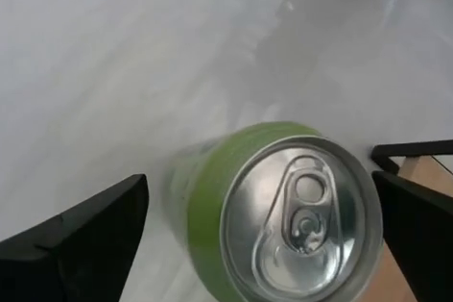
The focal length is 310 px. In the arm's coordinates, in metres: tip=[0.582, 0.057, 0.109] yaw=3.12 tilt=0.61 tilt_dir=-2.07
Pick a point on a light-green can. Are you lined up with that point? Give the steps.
Light-green can: at (297, 221)
Spot straight below the gripper: (260, 193)
Error right in the picture ~ 0.000 m
Error up in the picture ~ -0.008 m
Picture right, in the arm's axes = (cos(yaw), sin(yaw)) = (cos(3.12), sin(3.12)) = (-1.000, 0.022)
Picture up, in the arm's axes = (-sin(yaw), cos(yaw)) = (-0.022, -1.000)
Move = error right * picture right + error up * picture up = 0.000 * (-1.000, 0.022) + (-0.008) * (-0.022, -1.000) = (0.000, 0.008) m
New position = tip + move = (0.582, 0.057) + (0.000, 0.008) = (0.582, 0.065) m
Distance to move = sqrt(0.000**2 + 0.008**2) = 0.008 m
Lined up (within 0.02 m)? 0.008 < 0.02, so yes
